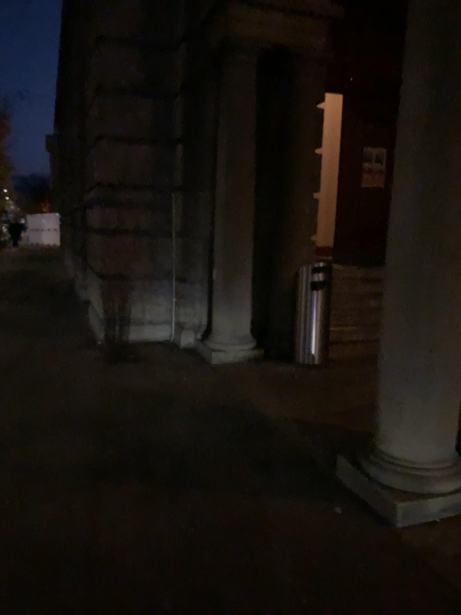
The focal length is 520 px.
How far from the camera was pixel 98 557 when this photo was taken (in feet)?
7.18

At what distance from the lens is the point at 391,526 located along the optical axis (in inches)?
96.3

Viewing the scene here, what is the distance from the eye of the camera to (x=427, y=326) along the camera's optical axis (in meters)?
2.48

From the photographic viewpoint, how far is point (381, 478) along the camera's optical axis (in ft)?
8.63

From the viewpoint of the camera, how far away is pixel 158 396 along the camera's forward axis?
422 cm

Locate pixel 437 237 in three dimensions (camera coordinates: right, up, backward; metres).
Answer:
(0.96, 0.29, -2.39)

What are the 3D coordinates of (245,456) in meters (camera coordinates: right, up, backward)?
(0.09, -0.95, -3.15)

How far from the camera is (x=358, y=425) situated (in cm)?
369

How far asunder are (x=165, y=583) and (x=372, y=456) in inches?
49.6

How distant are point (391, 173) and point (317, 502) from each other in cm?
171

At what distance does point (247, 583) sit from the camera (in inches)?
80.8

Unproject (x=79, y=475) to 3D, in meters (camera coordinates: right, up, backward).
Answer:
(-0.84, -0.98, -2.88)

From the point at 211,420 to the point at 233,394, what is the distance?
62cm

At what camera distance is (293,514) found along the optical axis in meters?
2.54

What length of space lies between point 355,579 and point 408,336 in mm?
1123

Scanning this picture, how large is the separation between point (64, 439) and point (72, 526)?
1005 mm

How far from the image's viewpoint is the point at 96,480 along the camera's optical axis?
2828 millimetres
